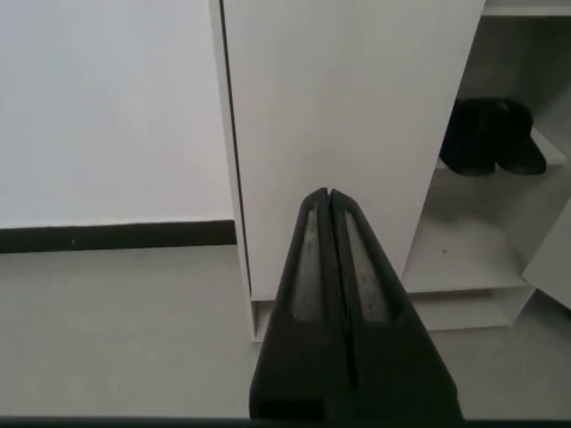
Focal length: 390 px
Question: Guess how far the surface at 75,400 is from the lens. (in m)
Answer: 0.69 metres.

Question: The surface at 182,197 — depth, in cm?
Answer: 85 centimetres.

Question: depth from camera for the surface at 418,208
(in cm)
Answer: 54 centimetres.

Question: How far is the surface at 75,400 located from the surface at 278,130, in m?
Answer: 0.61 metres.

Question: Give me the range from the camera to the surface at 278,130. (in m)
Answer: 0.44 metres.

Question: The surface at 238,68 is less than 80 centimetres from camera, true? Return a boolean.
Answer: True

